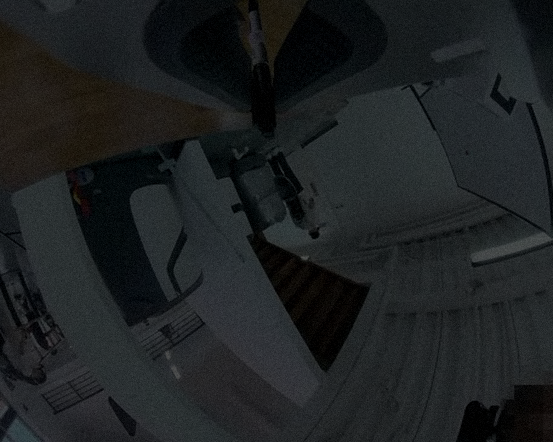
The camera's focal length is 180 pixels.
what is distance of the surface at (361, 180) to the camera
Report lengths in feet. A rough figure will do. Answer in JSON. {"estimate_ft": 10}
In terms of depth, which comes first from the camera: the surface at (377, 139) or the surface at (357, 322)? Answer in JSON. {"estimate": "surface at (357, 322)"}
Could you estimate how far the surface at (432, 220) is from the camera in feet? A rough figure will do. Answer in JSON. {"estimate_ft": 9}
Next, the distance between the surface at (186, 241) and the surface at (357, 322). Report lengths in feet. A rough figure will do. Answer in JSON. {"estimate_ft": 6}
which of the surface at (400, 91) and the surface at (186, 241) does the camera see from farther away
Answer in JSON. {"estimate": "surface at (400, 91)"}
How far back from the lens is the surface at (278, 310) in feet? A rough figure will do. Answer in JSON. {"estimate_ft": 4}
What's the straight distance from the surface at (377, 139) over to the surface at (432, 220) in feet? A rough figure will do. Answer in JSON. {"estimate_ft": 5}
